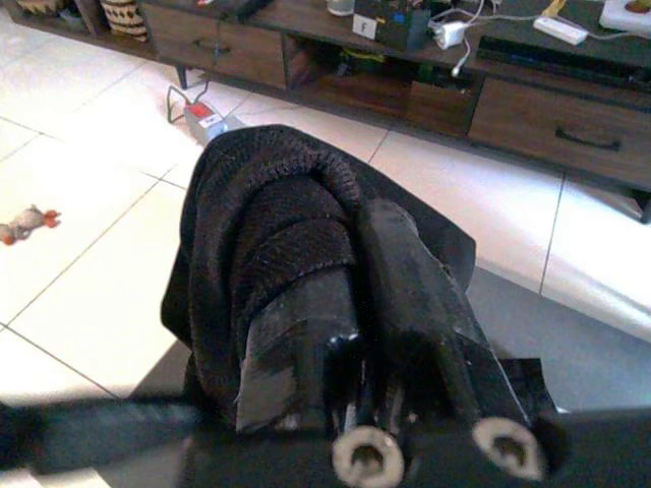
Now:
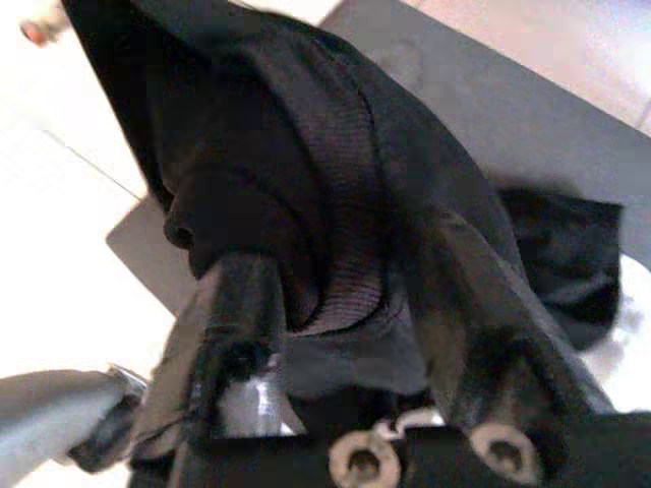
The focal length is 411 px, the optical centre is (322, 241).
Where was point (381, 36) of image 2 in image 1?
hidden
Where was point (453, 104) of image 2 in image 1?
hidden
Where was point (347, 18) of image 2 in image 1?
hidden
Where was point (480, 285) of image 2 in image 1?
on the gripper
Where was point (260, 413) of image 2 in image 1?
on the gripper
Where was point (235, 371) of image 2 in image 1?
on the gripper
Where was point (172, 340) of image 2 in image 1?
on the gripper
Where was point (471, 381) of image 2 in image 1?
on the gripper
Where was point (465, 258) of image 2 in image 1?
on the gripper
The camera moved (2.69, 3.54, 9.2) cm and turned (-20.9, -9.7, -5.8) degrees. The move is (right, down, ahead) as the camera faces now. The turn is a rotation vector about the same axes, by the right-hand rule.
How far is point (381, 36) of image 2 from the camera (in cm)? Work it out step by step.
In image 1: hidden, so can't triangulate
Estimated depth ≈ 49.1 cm
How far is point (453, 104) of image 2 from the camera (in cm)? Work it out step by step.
In image 1: hidden, so can't triangulate
Estimated depth ≈ 44.2 cm
